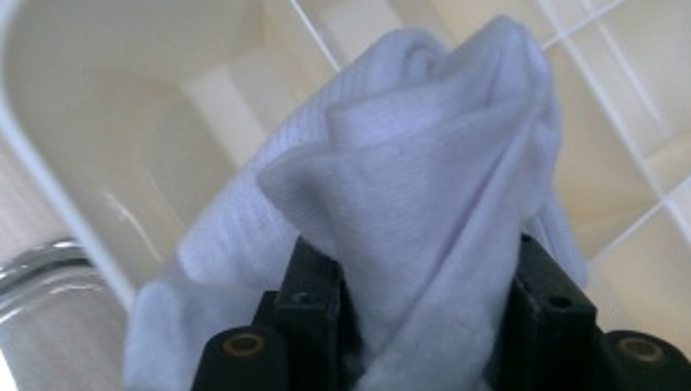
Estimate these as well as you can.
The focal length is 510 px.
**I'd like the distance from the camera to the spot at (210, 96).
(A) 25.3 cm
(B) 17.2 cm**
(B)

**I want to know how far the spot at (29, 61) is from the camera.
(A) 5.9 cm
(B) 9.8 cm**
(B)

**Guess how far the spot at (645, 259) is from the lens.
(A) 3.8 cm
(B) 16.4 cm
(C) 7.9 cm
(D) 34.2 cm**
(B)

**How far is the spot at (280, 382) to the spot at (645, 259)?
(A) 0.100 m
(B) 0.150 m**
(B)

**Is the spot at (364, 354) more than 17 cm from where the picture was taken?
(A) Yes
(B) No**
(B)

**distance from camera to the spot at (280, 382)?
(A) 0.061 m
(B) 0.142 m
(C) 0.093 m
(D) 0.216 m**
(A)

